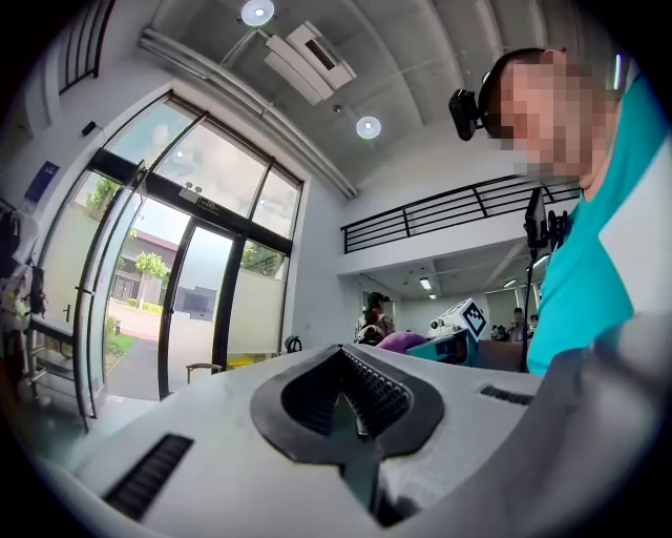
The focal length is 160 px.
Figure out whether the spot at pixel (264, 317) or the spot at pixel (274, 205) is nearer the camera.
spot at pixel (264, 317)
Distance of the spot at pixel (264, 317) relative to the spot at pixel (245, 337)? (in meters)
0.43
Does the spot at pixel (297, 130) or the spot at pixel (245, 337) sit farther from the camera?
spot at pixel (297, 130)
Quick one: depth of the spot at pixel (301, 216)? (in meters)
3.17
